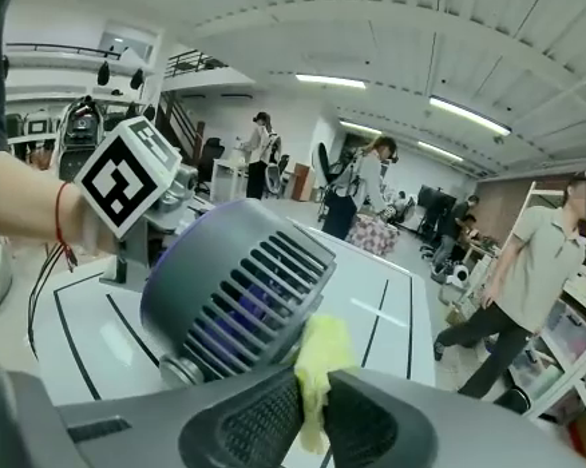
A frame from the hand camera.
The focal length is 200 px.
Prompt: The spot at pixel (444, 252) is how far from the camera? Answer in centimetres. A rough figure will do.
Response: Estimated at 304 centimetres.

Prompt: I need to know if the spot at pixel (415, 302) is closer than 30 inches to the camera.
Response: yes

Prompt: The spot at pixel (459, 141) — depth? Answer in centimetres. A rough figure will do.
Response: Somewhere near 376 centimetres.

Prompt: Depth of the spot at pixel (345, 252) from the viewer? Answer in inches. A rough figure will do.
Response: Looks like 26 inches.

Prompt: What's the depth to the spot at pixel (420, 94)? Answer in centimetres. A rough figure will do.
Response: Estimated at 286 centimetres.

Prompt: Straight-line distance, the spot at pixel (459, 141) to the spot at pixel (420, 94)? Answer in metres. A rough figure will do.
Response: Estimated: 1.92 metres.

